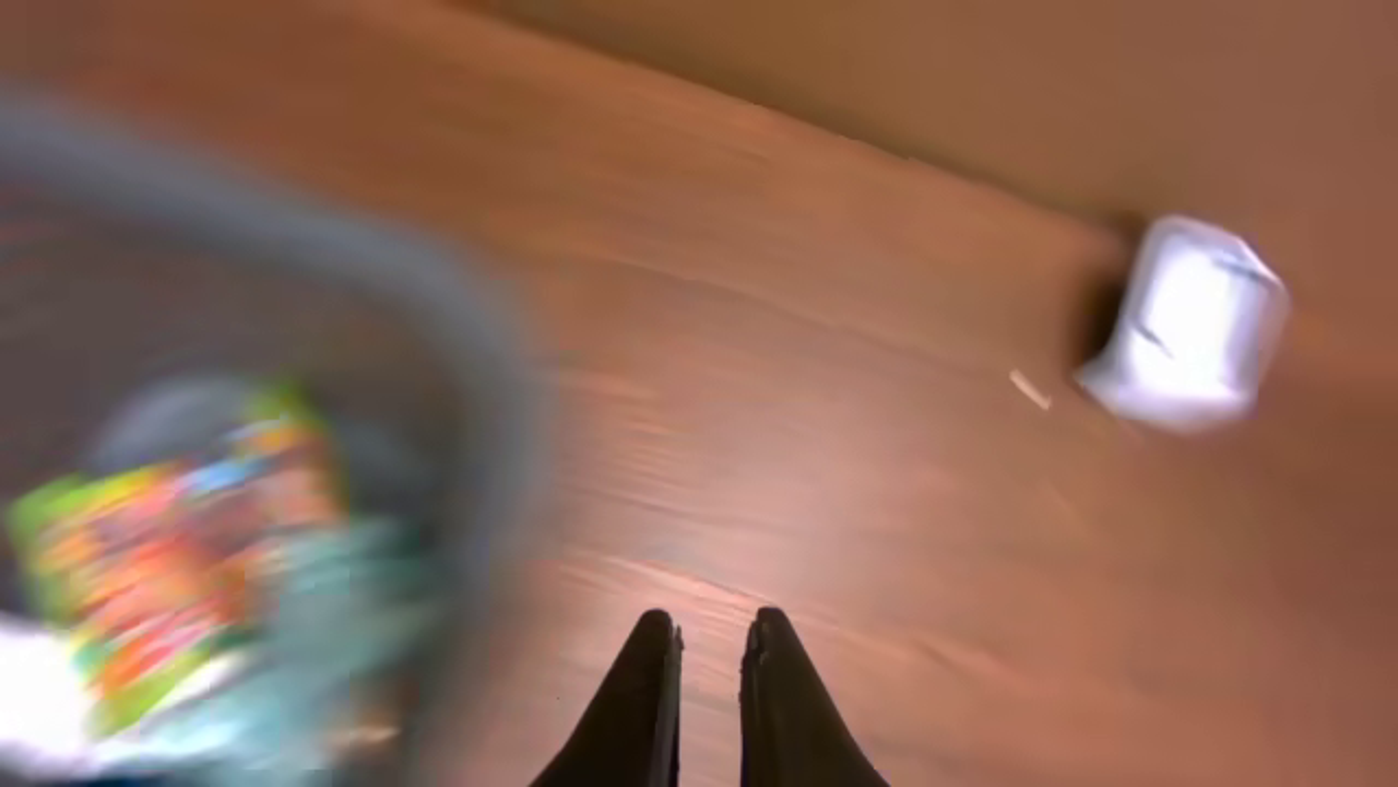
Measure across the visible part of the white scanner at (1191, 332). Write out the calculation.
Real span: about 15.6 cm
Endpoints: (1148, 423), (1239, 236)
Apparent span = sqrt((1239 - 1148)^2 + (423 - 236)^2) = 208 px
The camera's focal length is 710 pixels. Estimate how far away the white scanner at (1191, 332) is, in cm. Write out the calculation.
Depth = focal length * real span / apparent span = 710 * 15.6 / 208 = 53.2 cm
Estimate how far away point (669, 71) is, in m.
0.578
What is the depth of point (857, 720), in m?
0.487
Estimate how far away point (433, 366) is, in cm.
49.2
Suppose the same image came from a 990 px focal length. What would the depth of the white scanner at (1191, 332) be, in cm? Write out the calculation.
Depth = focal length * real span / apparent span = 990 * 15.6 / 208 = 74.2 cm
